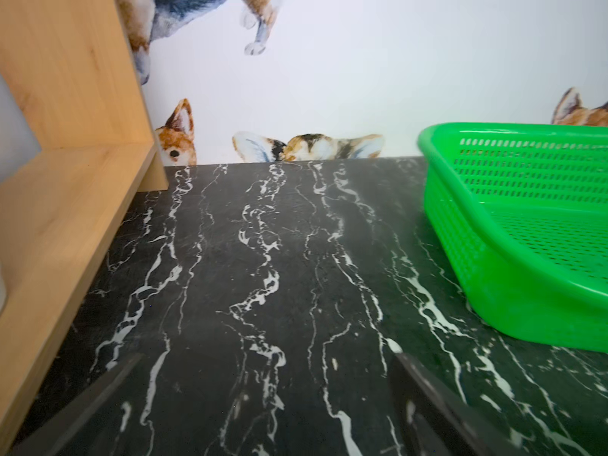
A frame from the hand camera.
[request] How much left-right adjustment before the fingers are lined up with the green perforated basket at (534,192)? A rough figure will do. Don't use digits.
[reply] Right by thirty-five centimetres.
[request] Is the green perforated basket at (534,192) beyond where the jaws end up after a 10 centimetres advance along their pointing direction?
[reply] Yes.
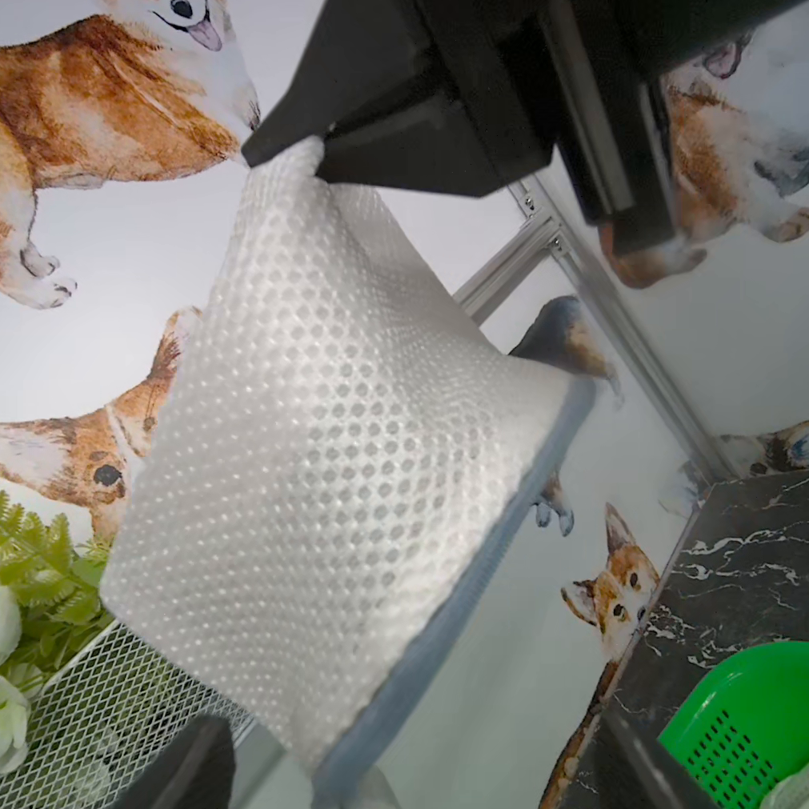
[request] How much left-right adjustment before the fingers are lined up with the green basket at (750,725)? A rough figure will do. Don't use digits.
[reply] Right by twenty-five centimetres.
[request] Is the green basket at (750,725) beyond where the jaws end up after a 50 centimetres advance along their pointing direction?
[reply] No.
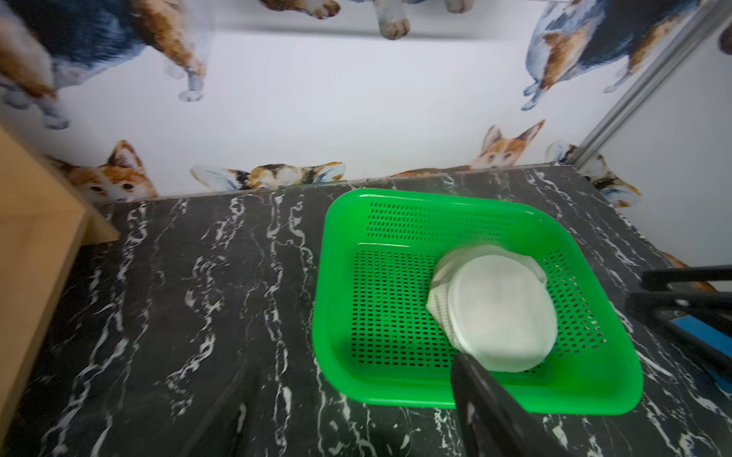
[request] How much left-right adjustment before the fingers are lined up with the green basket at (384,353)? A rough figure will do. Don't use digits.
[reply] Right by four centimetres.
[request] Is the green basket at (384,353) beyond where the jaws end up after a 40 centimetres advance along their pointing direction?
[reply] No.
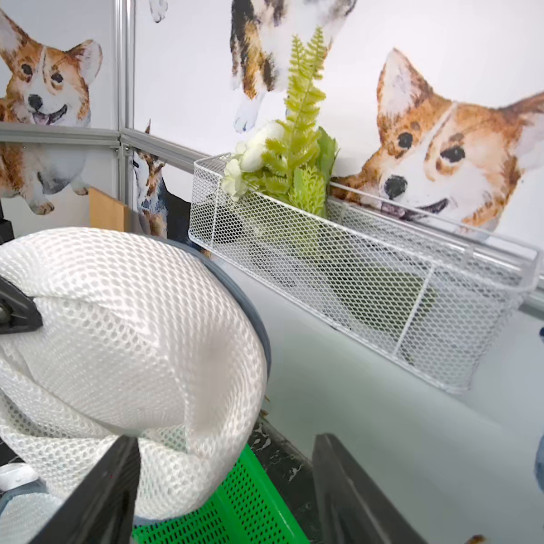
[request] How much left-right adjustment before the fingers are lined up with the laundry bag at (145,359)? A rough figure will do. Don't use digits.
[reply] Left by four centimetres.
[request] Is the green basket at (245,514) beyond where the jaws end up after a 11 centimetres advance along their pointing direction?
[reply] Yes.
